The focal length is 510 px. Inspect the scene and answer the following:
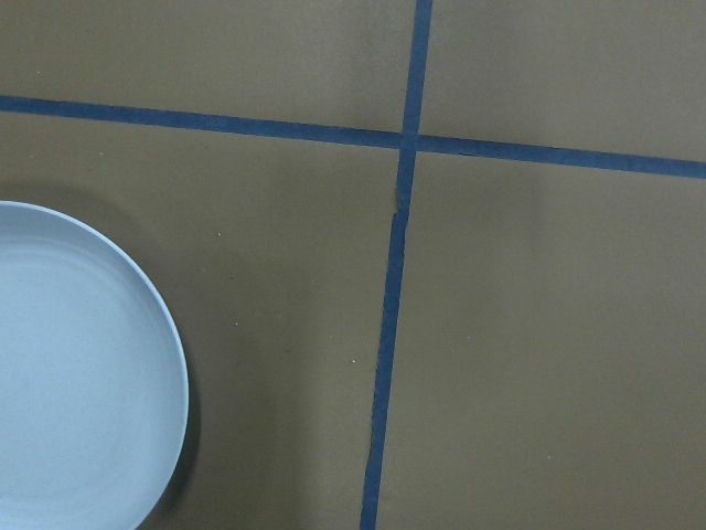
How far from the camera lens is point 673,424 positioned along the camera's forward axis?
0.322m

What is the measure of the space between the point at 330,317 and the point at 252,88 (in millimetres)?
153

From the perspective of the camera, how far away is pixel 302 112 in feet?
1.058

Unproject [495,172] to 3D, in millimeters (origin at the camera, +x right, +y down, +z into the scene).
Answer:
(89, -57, 321)

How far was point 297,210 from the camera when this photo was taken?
0.324 meters

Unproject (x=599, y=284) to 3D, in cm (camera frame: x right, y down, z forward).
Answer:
(15.4, 1.3, 32.1)

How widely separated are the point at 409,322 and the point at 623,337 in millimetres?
135

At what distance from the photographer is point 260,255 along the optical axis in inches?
12.81

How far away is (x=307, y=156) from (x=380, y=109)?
0.054 meters

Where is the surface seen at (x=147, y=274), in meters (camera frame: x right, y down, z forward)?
(-0.133, 0.007, 0.327)

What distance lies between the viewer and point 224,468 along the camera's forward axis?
33.0cm

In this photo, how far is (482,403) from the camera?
1.065ft

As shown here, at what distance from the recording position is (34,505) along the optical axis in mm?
325

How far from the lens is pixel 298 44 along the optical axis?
0.321m

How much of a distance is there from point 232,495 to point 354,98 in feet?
0.872

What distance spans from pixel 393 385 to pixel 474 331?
0.062 metres

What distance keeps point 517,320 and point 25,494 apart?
0.334 metres

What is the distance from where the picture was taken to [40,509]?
1.066 feet
